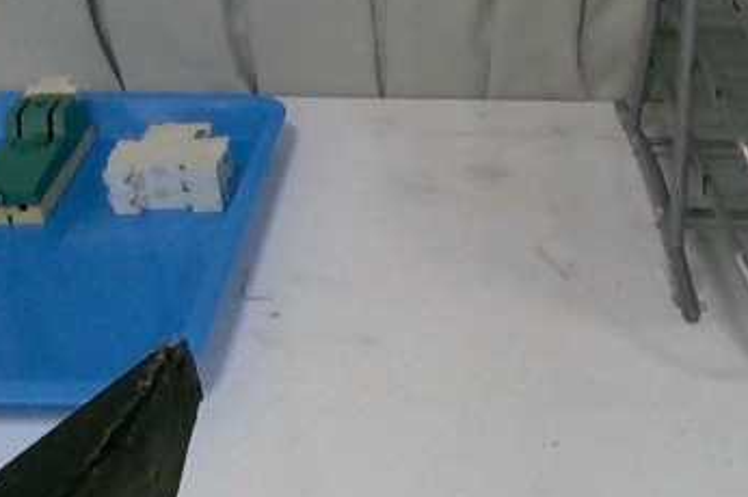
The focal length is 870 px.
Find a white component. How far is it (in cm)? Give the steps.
Location: (180, 169)
Edge pixels: (104, 169), (232, 166)
Size in pixels = sqrt((232 - 104)^2 + (169 - 166)^2) = 128 px
Real size: about 8.2 cm
Depth = focal length * real size / size in pixels = 870 * 8.2 / 128 = 55.7 cm
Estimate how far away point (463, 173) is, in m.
0.642
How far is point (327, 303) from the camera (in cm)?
51.8
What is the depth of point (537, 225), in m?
0.586
